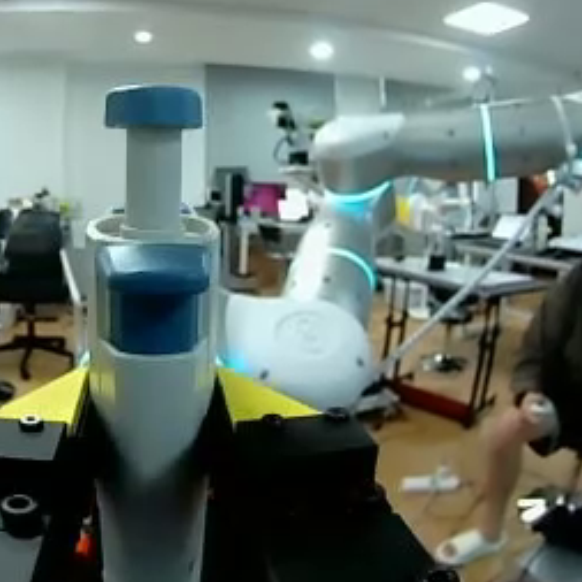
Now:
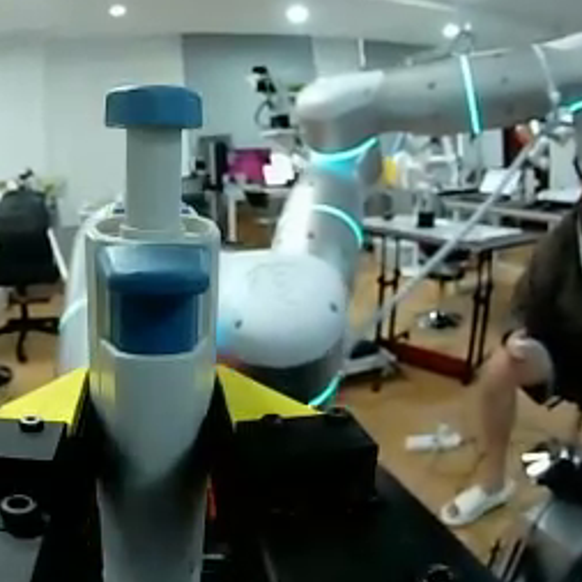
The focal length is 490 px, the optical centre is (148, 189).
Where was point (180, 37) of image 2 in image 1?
[203, 68]
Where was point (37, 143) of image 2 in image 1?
[55, 163]
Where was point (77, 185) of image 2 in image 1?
[90, 207]
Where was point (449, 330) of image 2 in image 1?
[454, 373]
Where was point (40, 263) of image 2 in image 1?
[50, 282]
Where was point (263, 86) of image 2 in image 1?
[283, 122]
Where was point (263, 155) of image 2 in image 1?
[279, 190]
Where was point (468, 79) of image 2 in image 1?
[486, 127]
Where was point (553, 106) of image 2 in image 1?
[568, 159]
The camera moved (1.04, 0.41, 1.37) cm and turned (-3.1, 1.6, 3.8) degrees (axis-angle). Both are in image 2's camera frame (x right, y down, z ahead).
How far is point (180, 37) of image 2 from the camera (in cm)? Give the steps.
Same point in image 1: (203, 68)
Lens distortion: small
Corrected for the turn = (203, 68) rotated by (3.1, -1.6, -3.8) degrees = (181, 37)
Disparity in x = 181 - 180 = 1 px, too small to triangulate
Depth ≈ 537.5 cm
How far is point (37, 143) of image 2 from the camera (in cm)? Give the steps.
Same point in image 1: (55, 163)
Lens distortion: small
Corrected for the turn = (55, 163) rotated by (3.1, -1.6, -3.8) degrees = (38, 143)
Disparity in x = 38 - 37 = 1 px, too small to triangulate
Depth ≈ 505.1 cm
